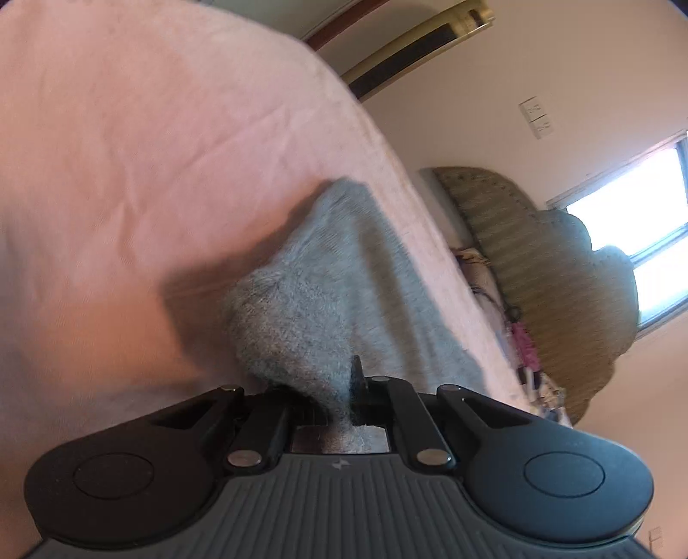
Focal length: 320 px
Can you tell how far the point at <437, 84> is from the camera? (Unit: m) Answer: The camera is separated from the point at <437, 84> by 0.988 m.
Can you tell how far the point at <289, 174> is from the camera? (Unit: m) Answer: The camera is separated from the point at <289, 174> by 0.217 m.
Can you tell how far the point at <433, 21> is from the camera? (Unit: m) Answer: The camera is separated from the point at <433, 21> by 0.729 m.
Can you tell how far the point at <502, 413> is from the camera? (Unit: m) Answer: The camera is separated from the point at <502, 413> by 0.070 m.
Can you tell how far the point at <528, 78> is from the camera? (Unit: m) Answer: The camera is separated from the point at <528, 78> by 0.881 m.
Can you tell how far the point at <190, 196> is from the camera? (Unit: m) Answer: The camera is separated from the point at <190, 196> by 0.136 m.
